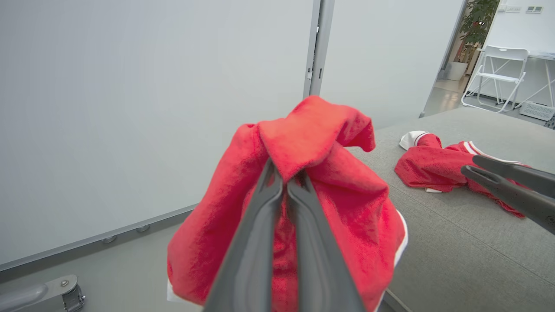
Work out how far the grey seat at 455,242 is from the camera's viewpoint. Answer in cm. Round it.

35 centimeters from the camera.

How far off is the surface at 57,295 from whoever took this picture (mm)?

438 millimeters or so.

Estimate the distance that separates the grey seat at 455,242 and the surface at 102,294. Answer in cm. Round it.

Straight line: 78 centimeters.

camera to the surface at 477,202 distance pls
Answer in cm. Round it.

It's roughly 38 centimeters from the lens.

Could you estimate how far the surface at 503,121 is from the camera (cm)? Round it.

81 centimeters or so.

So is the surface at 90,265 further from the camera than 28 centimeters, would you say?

Yes.

